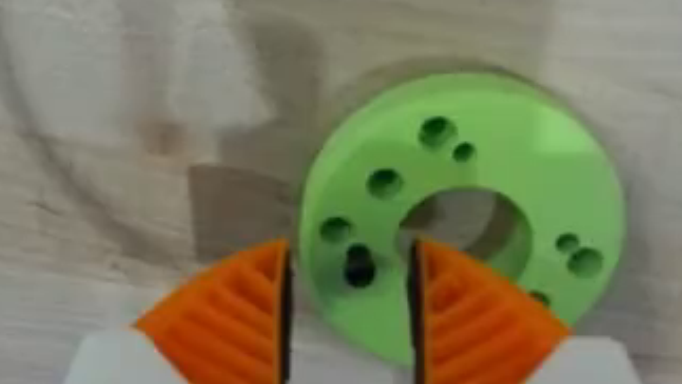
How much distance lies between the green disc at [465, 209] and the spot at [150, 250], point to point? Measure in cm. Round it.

~10 cm

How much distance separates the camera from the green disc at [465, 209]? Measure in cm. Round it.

~23 cm

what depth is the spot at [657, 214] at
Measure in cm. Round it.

~23 cm

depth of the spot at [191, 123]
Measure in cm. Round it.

~22 cm

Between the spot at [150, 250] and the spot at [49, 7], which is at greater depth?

The spot at [150, 250]

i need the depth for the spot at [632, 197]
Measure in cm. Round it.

~23 cm

